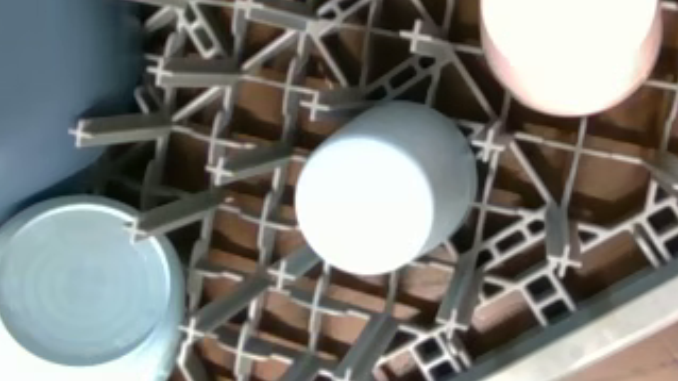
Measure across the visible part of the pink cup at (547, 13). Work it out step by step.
True span ≈ 5.8 cm
Edges: (481, 13), (659, 13)
Span in pixels = 659 − 481 = 178 px
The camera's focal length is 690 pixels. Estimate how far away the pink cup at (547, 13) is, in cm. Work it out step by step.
Distance from the camera = focal length × true span ÷ span in pixels = 690 × 5.8 ÷ 178 = 22.5 cm
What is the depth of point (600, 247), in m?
0.343
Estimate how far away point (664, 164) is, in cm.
32.4
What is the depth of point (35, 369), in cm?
30.5
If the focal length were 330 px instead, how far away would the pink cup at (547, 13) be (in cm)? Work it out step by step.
Distance from the camera = focal length × true span ÷ span in pixels = 330 × 5.8 ÷ 178 = 10.8 cm
